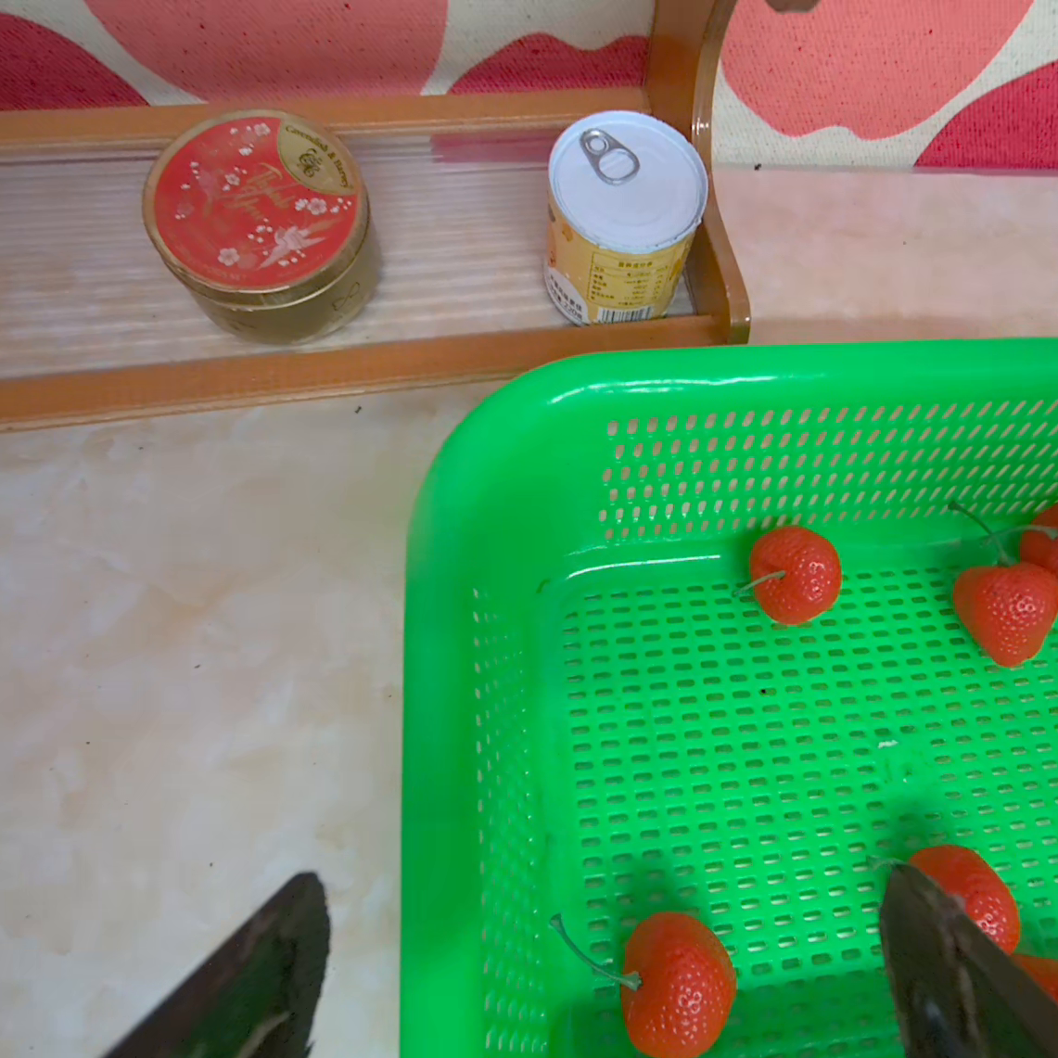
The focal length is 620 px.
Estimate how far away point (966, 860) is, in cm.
22.1
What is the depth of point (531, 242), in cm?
35.3
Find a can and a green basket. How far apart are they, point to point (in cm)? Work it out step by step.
Can: pixel (628, 172), depth ≈ 28.7 cm
Green basket: pixel (652, 751), depth ≈ 25.4 cm
Gap across the image ≈ 24.0 cm
Depth gap = 28.7 - 25.4 = 3.3 cm
Total distance = sqrt(gap across the image^2 + depth gap^2) = sqrt(24.0^2 + 3.3^2) = 24.2 cm
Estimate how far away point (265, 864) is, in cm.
23.2
